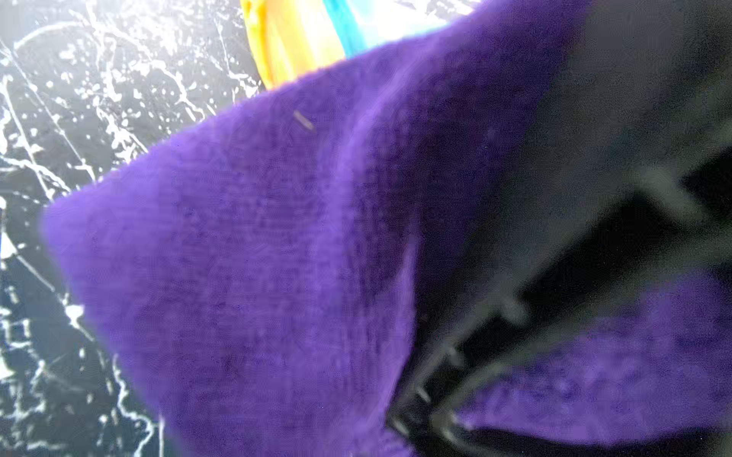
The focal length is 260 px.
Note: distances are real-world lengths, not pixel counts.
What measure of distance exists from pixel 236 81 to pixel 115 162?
0.074 meters

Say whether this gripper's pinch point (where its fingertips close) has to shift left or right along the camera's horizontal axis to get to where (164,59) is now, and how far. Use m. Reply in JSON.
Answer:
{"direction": "left", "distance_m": 0.113}

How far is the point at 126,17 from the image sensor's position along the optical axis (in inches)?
6.19

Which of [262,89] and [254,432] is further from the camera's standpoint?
[262,89]

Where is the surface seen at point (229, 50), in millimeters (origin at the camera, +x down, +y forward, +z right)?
(-101, 160, -80)

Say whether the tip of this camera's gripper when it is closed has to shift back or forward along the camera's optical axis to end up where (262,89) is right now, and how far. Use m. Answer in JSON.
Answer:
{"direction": "forward", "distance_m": 0.057}

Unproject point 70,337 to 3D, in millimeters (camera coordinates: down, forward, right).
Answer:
(40, 96, -108)

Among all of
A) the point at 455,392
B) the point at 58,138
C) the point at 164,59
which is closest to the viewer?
the point at 455,392

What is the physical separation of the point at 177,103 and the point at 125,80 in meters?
0.032

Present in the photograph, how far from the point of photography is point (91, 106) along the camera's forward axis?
0.433 ft

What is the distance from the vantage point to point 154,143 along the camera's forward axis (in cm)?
12.9

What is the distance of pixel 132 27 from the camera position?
6.10 inches

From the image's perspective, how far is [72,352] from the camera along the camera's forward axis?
0.094 m

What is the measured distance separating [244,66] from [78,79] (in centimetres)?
8.5

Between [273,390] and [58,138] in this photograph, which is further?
[58,138]

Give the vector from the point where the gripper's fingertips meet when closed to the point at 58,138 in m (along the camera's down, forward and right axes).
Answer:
(-0.089, 0.028, -0.144)

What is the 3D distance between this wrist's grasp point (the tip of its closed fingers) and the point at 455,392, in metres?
0.051

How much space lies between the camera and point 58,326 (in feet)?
0.317

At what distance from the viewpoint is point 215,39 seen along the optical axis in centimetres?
16.1

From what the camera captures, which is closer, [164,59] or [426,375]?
[426,375]

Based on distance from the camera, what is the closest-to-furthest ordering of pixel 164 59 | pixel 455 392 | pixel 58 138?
pixel 455 392 < pixel 58 138 < pixel 164 59

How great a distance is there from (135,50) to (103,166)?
75mm

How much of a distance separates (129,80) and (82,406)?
0.147m

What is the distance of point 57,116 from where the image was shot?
12.7 cm

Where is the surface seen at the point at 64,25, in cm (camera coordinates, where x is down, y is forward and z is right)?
(-10.8, 14.8, -17.0)

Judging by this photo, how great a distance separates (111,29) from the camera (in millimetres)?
152

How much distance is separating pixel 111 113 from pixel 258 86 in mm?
75
